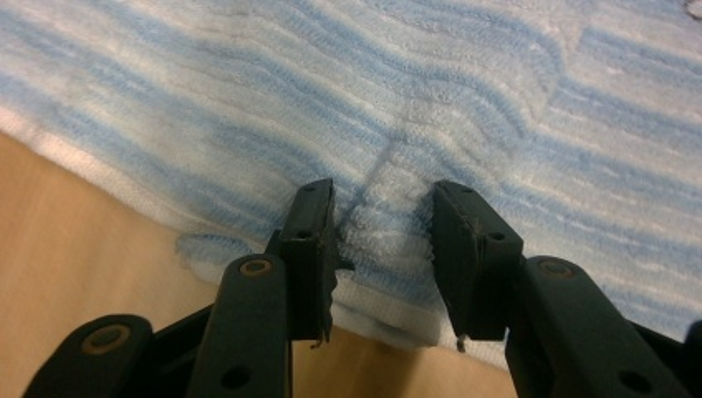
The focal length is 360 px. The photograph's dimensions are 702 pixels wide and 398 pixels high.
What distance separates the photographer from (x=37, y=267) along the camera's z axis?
121 millimetres

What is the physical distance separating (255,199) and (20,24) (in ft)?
0.34

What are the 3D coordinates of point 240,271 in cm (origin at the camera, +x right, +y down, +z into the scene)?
(-2.2, 1.4, 7.1)

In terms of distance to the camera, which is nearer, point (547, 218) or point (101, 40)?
point (547, 218)

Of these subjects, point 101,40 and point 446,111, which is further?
point 101,40

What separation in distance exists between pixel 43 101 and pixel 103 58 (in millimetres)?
25

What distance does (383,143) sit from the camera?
0.345 feet

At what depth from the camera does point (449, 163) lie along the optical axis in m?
0.10

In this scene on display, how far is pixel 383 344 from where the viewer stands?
120 mm

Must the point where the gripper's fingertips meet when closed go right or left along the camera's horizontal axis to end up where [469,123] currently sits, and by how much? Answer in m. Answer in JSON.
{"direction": "right", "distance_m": 0.024}

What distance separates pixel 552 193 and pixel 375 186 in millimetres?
51

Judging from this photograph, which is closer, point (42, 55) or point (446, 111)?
point (446, 111)

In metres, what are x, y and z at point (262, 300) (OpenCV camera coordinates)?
(-0.016, 0.018, 0.063)

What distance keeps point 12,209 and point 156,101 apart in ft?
0.19

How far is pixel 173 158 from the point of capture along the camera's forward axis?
0.12 m

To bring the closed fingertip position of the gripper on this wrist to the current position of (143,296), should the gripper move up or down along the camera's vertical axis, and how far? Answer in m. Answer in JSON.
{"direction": "down", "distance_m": 0.026}

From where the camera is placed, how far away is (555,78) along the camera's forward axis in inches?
4.83

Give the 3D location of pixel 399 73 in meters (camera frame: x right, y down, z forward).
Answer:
(0.014, -0.037, 0.107)

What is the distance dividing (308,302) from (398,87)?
0.07 meters

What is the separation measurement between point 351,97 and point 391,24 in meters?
0.02

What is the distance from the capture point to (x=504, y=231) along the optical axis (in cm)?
7.6

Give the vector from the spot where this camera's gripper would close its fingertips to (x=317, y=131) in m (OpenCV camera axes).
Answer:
(-0.021, -0.030, 0.006)

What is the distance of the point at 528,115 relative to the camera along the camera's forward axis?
4.77 inches

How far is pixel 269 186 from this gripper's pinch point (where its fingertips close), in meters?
0.04

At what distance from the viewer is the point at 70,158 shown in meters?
0.12
